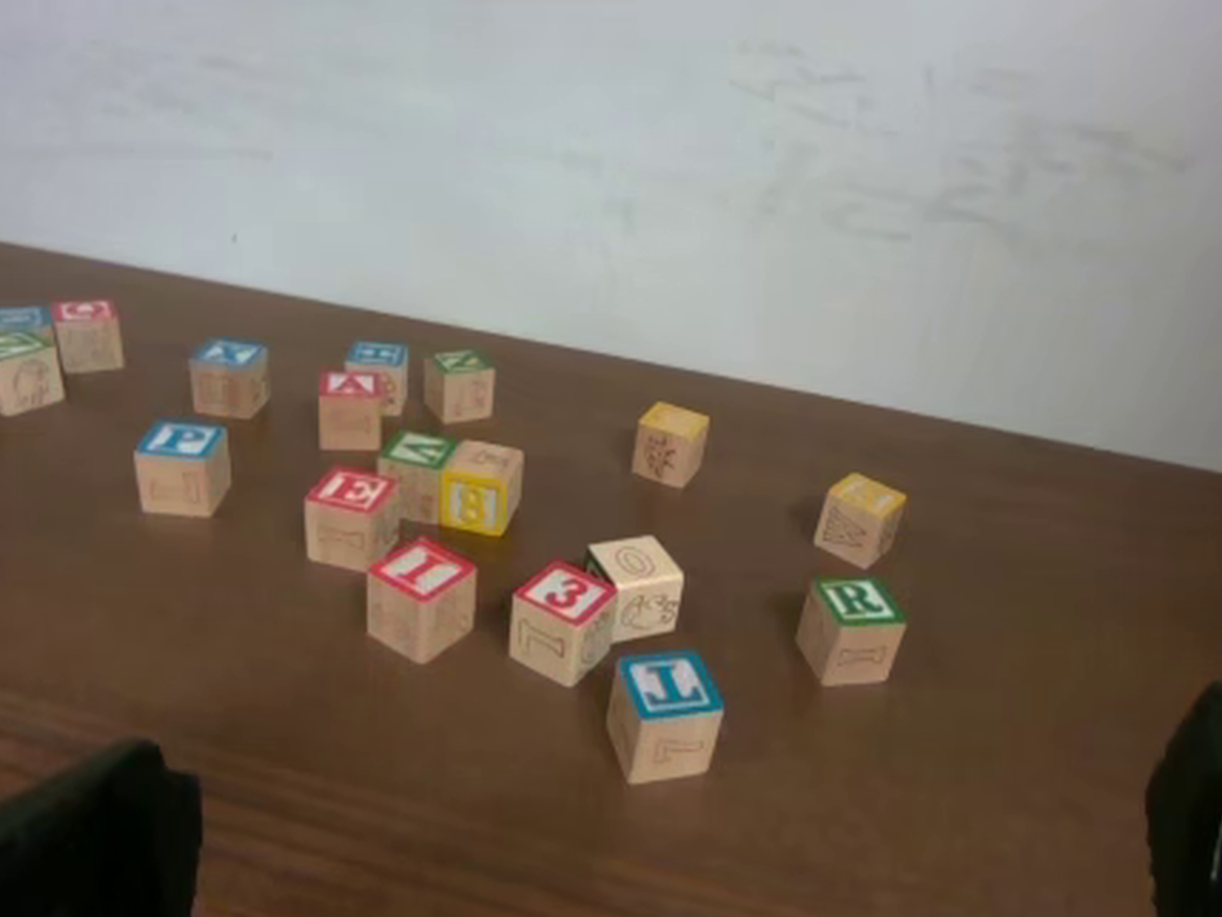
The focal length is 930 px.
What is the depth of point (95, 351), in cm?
51.0
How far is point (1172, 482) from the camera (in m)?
0.589
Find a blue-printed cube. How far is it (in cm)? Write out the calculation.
Pixel: (186, 457)
Edge pixels: (182, 422), (182, 514)
Span in pixels = 514 - 422 = 92 px
Actual span ~ 4.1 cm
Distance = focal length * actual span / span in pixels = 930 * 4.1 / 92 = 41.4 cm
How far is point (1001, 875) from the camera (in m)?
0.304
